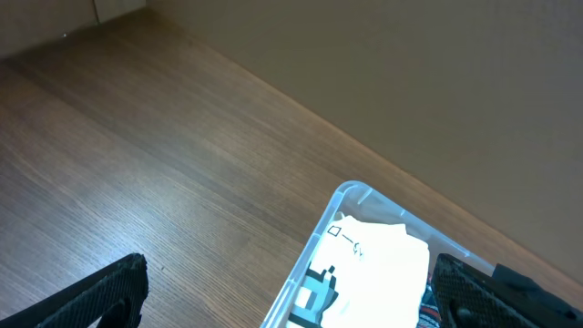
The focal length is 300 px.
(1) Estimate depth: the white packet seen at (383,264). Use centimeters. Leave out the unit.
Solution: 30.1
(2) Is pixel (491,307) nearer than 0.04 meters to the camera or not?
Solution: No.
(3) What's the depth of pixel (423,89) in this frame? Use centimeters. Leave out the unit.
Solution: 44.4
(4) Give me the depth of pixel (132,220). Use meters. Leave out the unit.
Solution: 0.371
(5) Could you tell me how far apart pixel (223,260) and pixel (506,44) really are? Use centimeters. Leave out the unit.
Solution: 44.0
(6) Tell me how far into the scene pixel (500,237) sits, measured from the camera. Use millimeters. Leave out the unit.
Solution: 532
